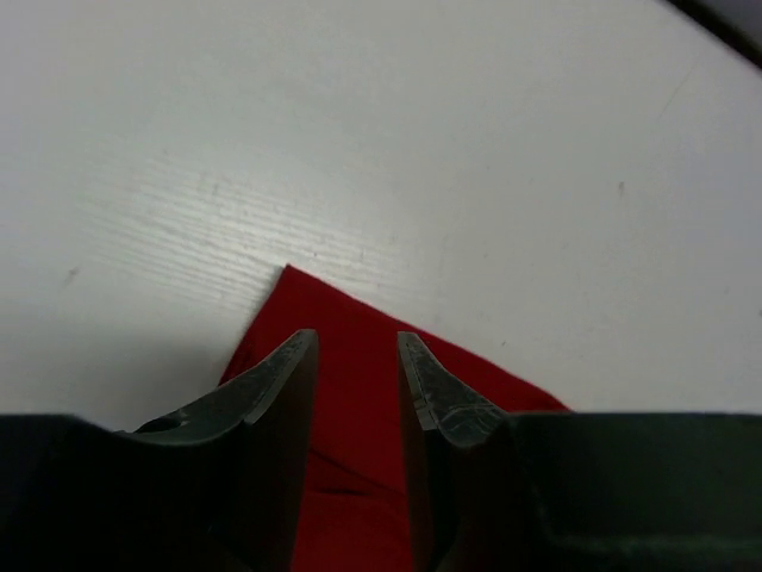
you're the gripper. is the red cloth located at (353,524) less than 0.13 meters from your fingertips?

no

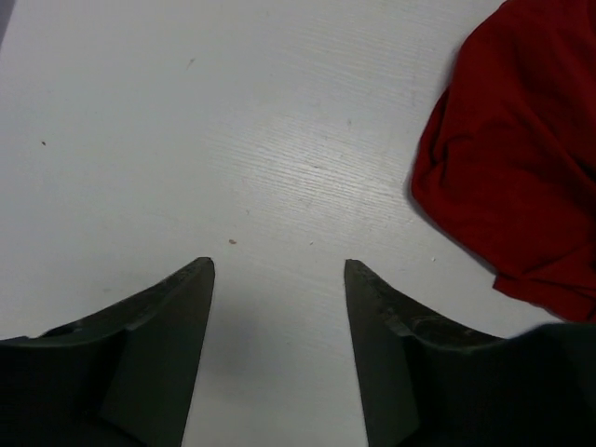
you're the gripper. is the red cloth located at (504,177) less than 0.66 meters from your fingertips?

yes

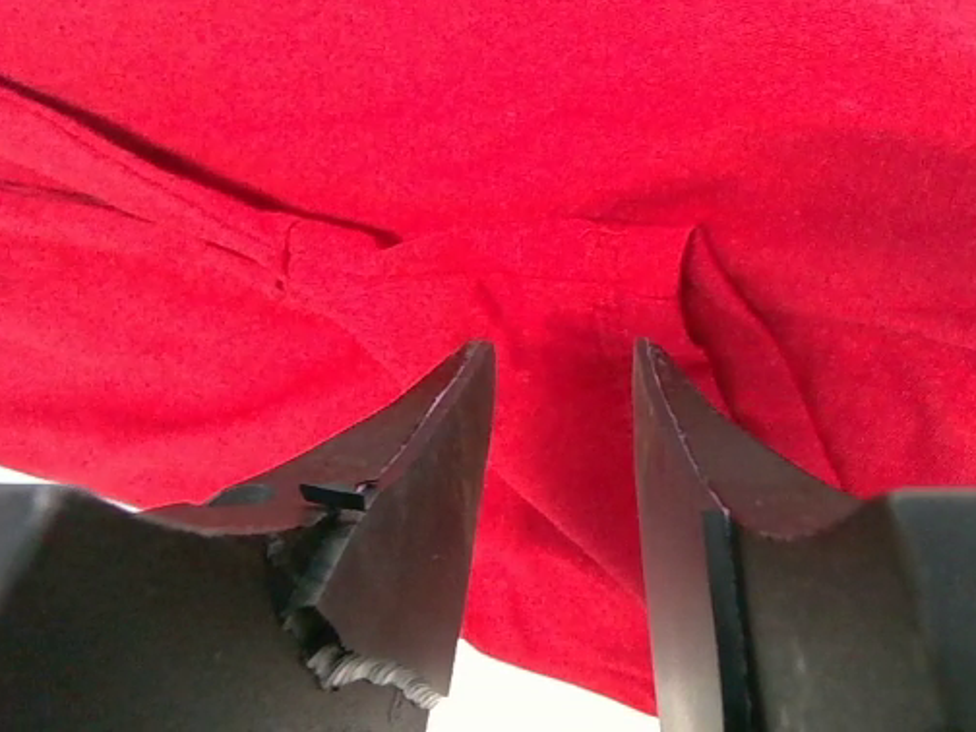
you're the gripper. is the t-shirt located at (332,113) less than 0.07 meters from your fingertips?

no

